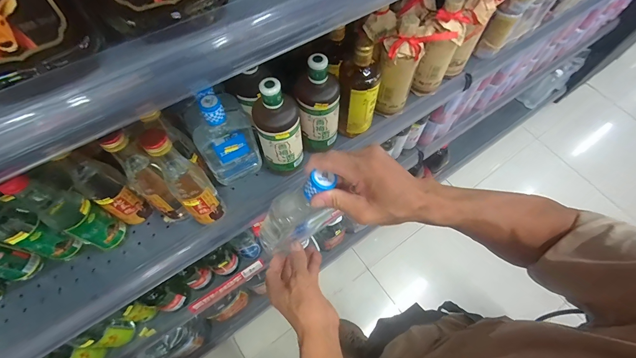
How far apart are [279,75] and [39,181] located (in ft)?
1.42

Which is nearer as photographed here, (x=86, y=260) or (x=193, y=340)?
(x=86, y=260)

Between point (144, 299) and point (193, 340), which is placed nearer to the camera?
point (144, 299)

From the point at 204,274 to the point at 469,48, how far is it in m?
0.77

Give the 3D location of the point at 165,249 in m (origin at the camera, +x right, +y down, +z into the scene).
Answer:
(-0.267, 0.123, 0.542)

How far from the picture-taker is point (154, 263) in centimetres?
53.7

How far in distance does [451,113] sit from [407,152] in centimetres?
17.9

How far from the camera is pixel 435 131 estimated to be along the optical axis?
0.95 m

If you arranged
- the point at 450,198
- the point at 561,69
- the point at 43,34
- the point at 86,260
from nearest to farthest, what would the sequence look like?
1. the point at 43,34
2. the point at 450,198
3. the point at 86,260
4. the point at 561,69

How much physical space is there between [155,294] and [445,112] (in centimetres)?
84.4

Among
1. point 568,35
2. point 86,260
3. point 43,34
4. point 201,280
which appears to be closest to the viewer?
point 43,34

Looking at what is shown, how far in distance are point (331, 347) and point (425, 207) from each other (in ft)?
0.63

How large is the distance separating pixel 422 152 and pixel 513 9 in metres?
0.47

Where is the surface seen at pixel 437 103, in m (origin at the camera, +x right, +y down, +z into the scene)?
(0.292, -0.183, 0.745)

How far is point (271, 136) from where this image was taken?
1.566 feet

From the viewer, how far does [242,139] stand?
49.2cm

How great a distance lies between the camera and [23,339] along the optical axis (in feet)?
1.54

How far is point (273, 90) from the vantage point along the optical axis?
16.81 inches

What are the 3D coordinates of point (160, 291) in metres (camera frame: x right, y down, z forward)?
(-0.338, 0.242, 0.663)

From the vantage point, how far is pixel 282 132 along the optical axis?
0.47 meters

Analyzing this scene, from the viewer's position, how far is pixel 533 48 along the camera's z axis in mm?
892

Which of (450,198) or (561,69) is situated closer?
(450,198)

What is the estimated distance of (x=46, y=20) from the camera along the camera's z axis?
0.20 metres
